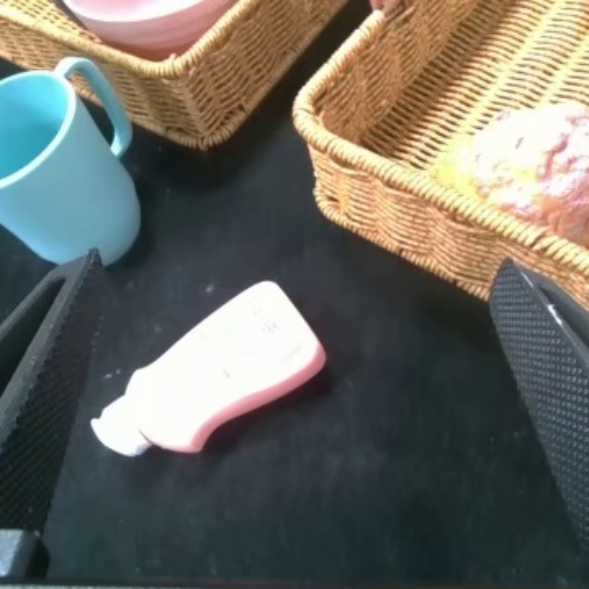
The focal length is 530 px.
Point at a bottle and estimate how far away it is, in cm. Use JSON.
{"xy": [221, 368], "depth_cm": 25.0}
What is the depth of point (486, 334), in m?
0.252
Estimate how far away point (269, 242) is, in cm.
30.9
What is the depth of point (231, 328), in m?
0.259
